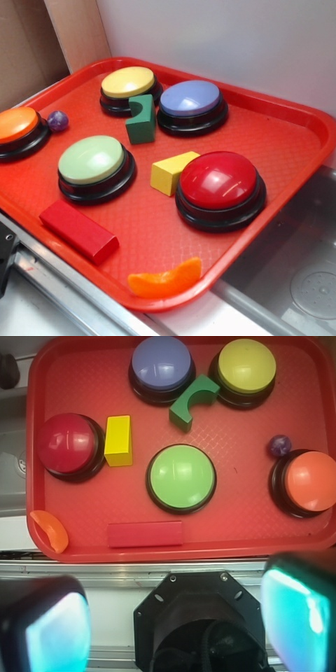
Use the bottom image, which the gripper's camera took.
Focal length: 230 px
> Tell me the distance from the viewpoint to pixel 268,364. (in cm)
26.4 cm.
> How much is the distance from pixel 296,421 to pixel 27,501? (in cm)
36.7 cm.
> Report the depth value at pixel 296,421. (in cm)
29.6 cm.
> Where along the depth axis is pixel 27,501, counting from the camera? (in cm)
29.2 cm.
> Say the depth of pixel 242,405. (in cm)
28.9 cm.
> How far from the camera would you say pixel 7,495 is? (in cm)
30.9 cm.
